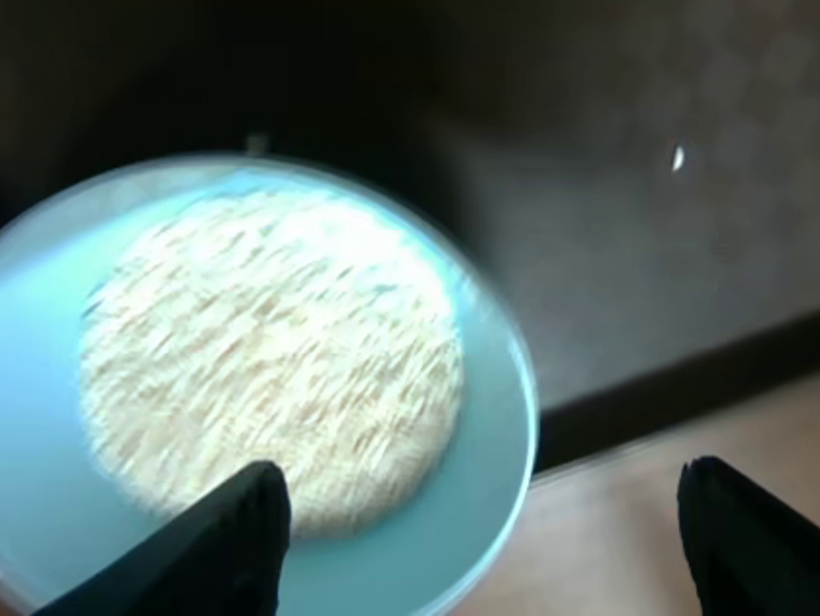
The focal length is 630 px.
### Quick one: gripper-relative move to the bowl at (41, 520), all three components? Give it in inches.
left by 3.8 / down by 1.4 / forward by 1.0

